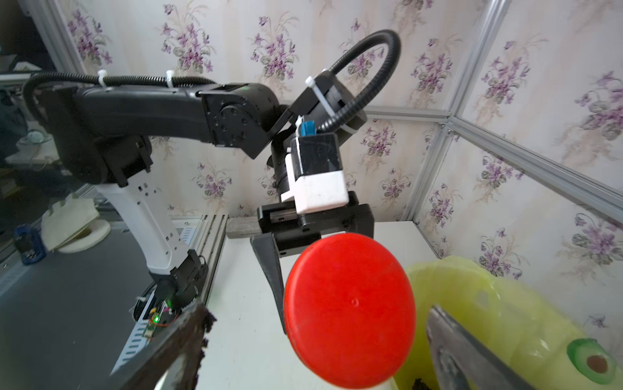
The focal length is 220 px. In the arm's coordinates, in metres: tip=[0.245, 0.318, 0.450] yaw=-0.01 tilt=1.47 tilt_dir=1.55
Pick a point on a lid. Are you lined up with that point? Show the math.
Lid: pixel (348, 310)
Where the gripper would land if lowered vertically: (310, 345)
Gap right in the image ≈ 0.019 m
Gap up in the image ≈ 0.012 m
Image right, in the arm's axes = (cos(yaw), sin(yaw)) = (cos(-0.01), sin(-0.01)) = (1.000, -0.010)
Image up, in the arm's axes = (-sin(yaw), cos(yaw)) = (0.010, 1.000)
Move = gap right × image right + gap up × image up = 0.019 × (1.000, -0.010) + 0.012 × (0.010, 1.000) = (0.019, 0.012) m
New position = tip + move = (0.245, 0.318) + (0.019, 0.012) = (0.264, 0.330) m
Distance to move = √(0.019² + 0.012²) = 0.022 m
Lined up (within 0.02 m)? 0.022 ≥ 0.02, so no
